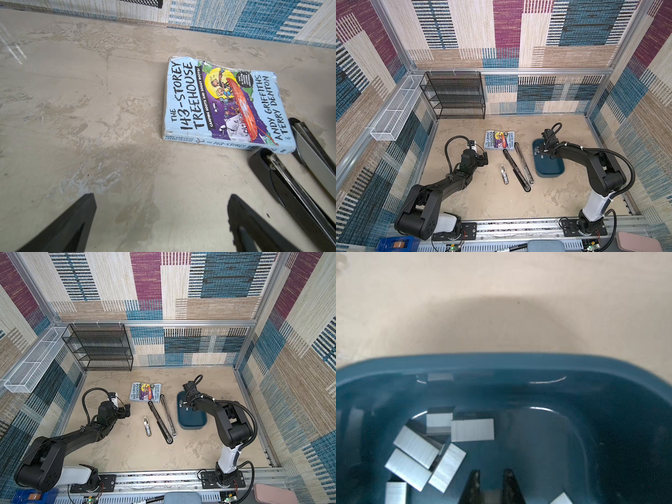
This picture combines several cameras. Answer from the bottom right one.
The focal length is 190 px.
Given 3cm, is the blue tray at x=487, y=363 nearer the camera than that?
No.
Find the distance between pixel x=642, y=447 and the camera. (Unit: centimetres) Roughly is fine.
Pixel x=642, y=447 sits about 9cm away.
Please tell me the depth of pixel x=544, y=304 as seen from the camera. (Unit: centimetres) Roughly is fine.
I'd say 14cm.
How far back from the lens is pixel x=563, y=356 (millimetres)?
Maybe 66mm.
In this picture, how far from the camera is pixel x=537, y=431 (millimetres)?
123mm, roughly.
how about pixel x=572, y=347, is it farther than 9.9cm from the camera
Yes.
